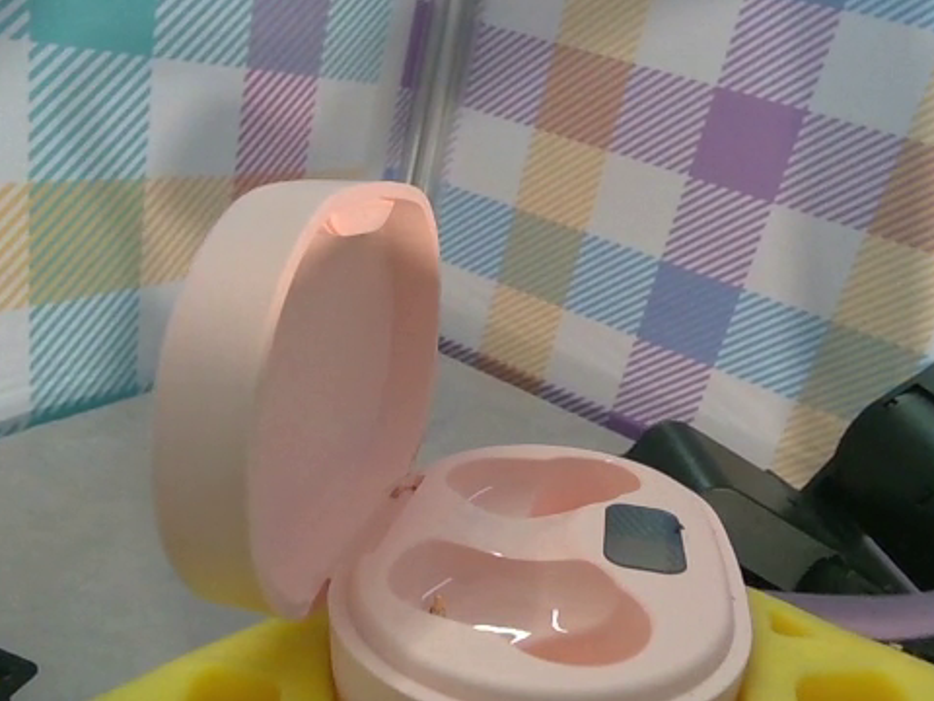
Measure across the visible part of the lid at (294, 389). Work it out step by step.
Actual size ≈ 3.8 cm
Edge pixels: (284, 616), (305, 182)
Size in pixels = √((305 - 284)² + (616 - 182)²) = 435 px
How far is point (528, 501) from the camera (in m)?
0.092
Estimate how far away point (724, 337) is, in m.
0.778
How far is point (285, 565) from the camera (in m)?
0.069
